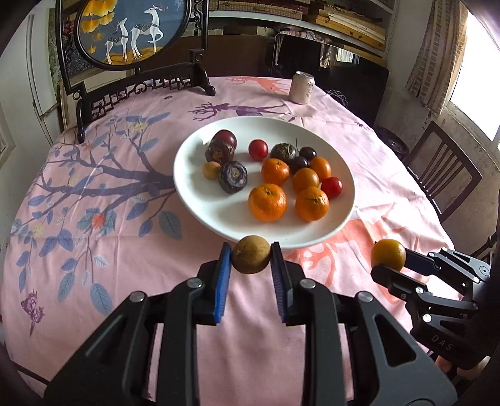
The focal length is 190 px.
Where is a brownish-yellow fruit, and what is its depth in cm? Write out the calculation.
Pixel: (251, 254)
Opposite edges: (251, 235), (251, 274)
Span in the image = 274 - 235 = 39 px
Physical span ~ 2.4 cm
Distance = focal length * physical span / span in the image = 190 * 2.4 / 39 = 11.7 cm
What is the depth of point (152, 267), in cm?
17.9
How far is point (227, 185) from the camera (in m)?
0.231
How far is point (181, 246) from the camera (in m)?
0.201
